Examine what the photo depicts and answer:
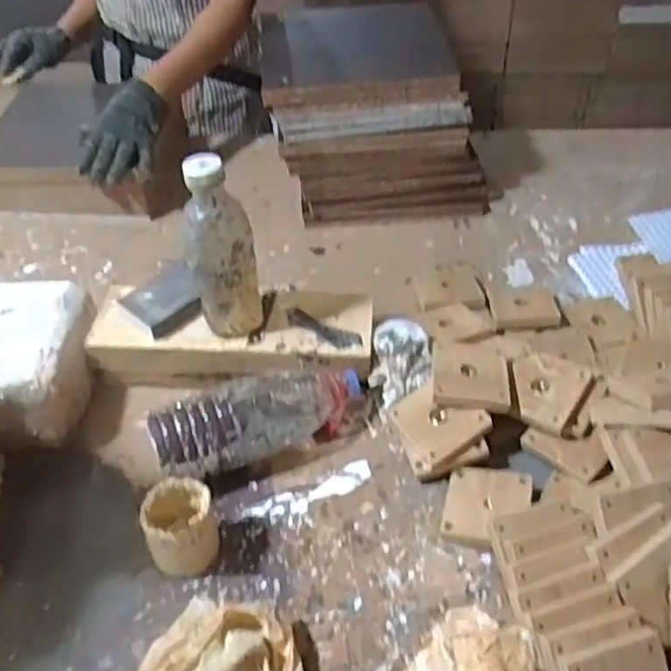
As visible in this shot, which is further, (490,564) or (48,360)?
(48,360)

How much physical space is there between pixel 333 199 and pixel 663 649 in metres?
0.735

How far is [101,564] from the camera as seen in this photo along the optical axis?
2.196 ft

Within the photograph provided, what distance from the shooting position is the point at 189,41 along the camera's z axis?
3.810 ft

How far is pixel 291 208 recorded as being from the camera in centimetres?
110.2

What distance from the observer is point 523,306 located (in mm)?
898

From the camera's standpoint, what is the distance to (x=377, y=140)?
39.91 inches

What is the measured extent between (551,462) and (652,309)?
0.933ft

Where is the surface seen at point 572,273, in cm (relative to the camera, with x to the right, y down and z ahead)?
(34.8, -9.1, 99.7)

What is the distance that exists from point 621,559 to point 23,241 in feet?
3.096

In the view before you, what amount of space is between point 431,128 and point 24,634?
2.727ft

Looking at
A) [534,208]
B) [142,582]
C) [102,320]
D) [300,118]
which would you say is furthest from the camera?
[534,208]

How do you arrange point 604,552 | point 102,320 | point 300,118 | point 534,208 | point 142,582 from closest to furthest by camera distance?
point 604,552 → point 142,582 → point 102,320 → point 300,118 → point 534,208

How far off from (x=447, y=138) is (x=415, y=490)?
1.840 ft

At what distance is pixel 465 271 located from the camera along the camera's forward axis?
0.975m

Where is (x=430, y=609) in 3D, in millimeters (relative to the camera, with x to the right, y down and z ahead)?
(87, 252, 625)

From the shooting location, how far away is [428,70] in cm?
97.0

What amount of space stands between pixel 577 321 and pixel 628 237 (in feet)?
0.877

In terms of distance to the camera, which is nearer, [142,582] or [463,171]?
[142,582]

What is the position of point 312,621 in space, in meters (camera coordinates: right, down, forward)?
(-0.022, 0.262, 0.622)

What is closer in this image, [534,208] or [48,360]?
[48,360]

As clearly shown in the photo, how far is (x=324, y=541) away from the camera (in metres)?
0.684

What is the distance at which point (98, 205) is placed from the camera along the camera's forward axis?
109.2 cm
